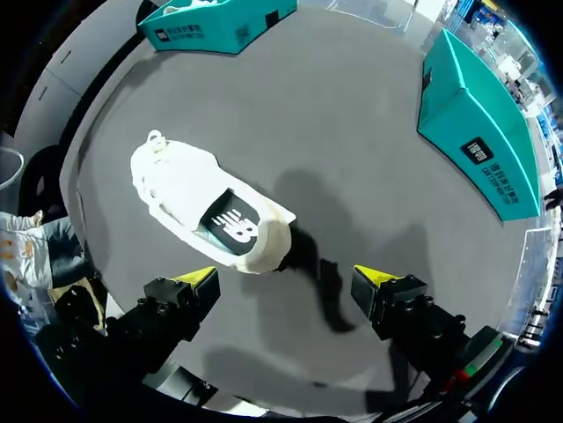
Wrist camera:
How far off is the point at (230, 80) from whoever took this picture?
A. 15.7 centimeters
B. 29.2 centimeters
B.
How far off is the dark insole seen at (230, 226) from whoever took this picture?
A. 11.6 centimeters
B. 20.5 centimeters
B.
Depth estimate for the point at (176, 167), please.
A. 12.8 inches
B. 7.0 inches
B.
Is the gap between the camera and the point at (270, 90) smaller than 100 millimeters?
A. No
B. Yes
A.
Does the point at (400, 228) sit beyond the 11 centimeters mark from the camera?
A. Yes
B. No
A.
